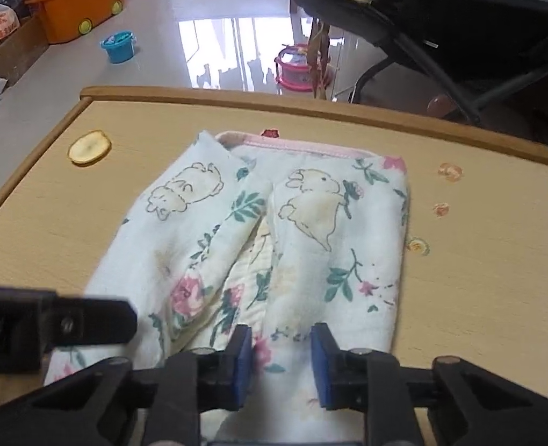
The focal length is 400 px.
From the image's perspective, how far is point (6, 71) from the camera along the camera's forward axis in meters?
1.425

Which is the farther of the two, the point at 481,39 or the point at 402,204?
the point at 481,39

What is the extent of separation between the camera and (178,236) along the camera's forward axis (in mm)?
213

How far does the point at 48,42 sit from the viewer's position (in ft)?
5.503

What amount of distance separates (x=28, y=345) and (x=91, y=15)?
7.117 ft

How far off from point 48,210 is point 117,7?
2099 millimetres

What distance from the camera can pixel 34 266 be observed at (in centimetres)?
23.6

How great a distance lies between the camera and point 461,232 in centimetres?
22.8

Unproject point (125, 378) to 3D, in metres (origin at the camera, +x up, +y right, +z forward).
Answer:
(-0.035, -0.033, 0.081)

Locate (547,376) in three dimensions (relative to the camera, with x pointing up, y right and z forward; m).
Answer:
(-0.080, 0.144, 0.164)

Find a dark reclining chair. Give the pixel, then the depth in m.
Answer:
(477, 13), 0.483 m

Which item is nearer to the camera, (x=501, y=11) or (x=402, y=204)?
(x=402, y=204)

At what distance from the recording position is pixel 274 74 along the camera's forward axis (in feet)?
4.084

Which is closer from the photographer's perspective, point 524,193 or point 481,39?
point 524,193

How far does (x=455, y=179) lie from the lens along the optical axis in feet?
0.841

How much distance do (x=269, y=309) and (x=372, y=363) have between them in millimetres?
72

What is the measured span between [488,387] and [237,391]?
0.059 meters

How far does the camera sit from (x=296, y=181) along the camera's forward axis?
211 millimetres
